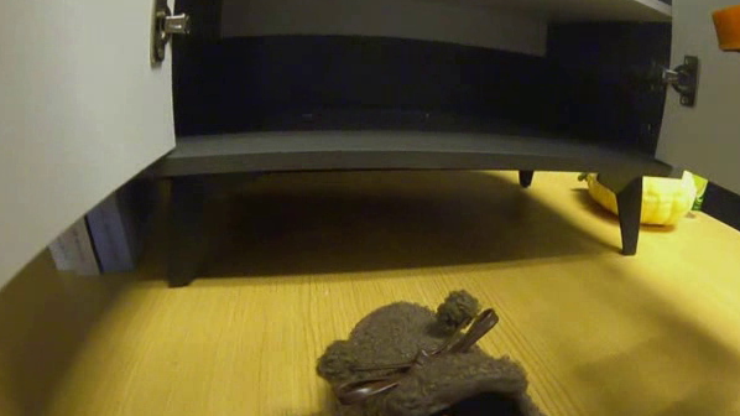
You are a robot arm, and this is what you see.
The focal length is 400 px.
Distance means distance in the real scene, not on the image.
The Euclidean distance from pixel (613, 224) to pixel (342, 124) measures 39.9 cm.
As far as I can tell, pixel (422, 399) is 12.8 cm from the camera.
Relative to the camera, pixel (105, 375) sits at a depth of 20.0 cm.
The direct distance between pixel (644, 109) and pixel (422, 399) works out to 41.3 cm.
Pixel (105, 375) lies at a distance from pixel (311, 203) of about 34.5 cm.
The image puts pixel (342, 124) at a depth of 36.4 cm.
From the lens, pixel (311, 203) is about 50.1 cm away.
